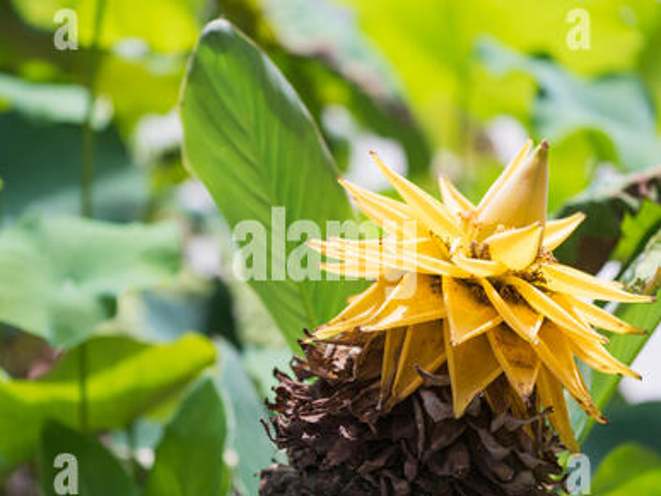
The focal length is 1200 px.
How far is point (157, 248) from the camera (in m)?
1.12
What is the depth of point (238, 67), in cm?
83.7
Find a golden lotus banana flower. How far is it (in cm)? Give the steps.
Position in the image: (477, 291)
Opposite edges: (310, 243), (637, 377)
Span in pixels = √((637 - 310)² + (377 - 243)²) = 353 px
Real span ≈ 19.3 cm
Distance = focal length · real span / span in pixels = 1200 · 19.3 / 353 = 65.6 cm
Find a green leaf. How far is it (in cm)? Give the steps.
Position in the image: (263, 168)
Opposite edges: (209, 24), (321, 322)
Span in pixels = √((321 - 209)² + (322 - 24)²) = 318 px
Real span ≈ 22.7 cm
Distance = focal length · real span / span in pixels = 1200 · 22.7 / 318 = 85.7 cm
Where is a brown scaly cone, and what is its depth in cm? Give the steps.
Position in the image: (400, 445)
Opposite edges: (274, 421), (561, 469)
Span in pixels = √((561 - 274)² + (469 - 421)²) = 291 px
Real span ≈ 15.7 cm
Distance = focal length · real span / span in pixels = 1200 · 15.7 / 291 = 64.7 cm
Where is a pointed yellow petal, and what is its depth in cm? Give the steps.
Position in the image: (586, 286)
Opposite edges: (542, 272), (651, 301)
Span in pixels = √((651 - 542)² + (301 - 272)²) = 113 px
Real span ≈ 6.3 cm
Distance = focal length · real span / span in pixels = 1200 · 6.3 / 113 = 66.9 cm
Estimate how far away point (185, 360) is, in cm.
109.8
